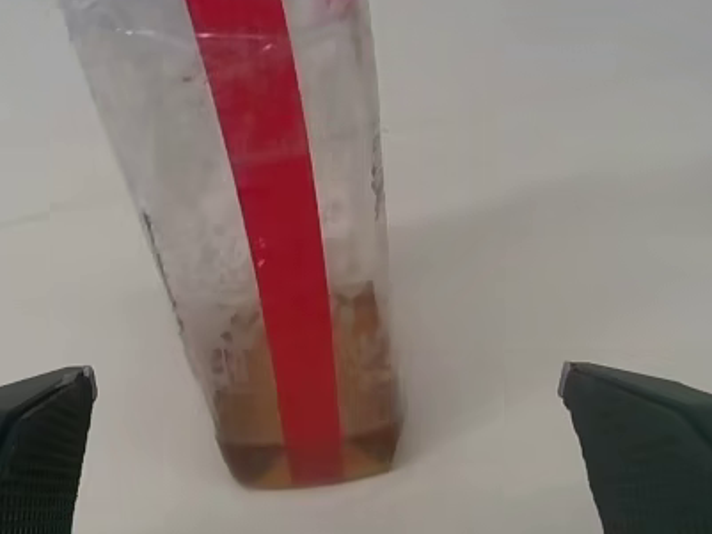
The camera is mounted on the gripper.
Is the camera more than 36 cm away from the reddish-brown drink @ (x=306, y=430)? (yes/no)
No.

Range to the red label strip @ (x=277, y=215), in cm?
12.9 cm.

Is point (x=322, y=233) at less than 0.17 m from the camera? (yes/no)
Yes.

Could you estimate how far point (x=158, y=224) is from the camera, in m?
0.131 m.

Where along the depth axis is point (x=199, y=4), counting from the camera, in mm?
109 mm.

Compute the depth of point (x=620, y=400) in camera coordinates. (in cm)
9.1 cm.

